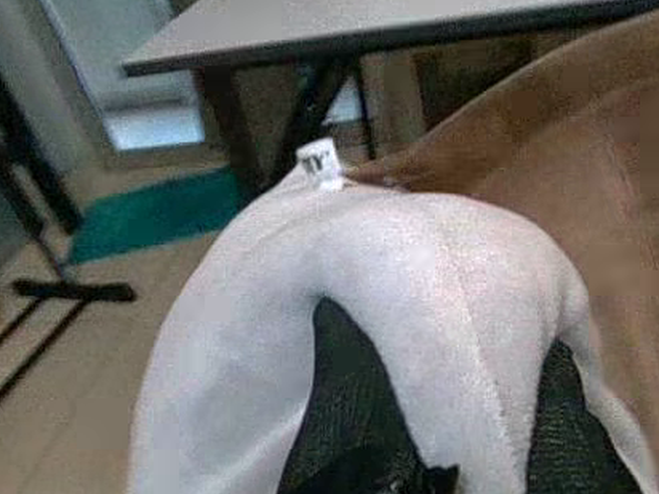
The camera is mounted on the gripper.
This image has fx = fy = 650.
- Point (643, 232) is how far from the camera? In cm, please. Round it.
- approx. 39 centimetres
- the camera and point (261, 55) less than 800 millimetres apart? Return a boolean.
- true
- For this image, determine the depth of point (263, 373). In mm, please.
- approx. 105 millimetres
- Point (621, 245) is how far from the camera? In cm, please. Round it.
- approx. 40 centimetres
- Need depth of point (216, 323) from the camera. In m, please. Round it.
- approx. 0.11 metres
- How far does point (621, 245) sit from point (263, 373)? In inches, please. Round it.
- approx. 14 inches
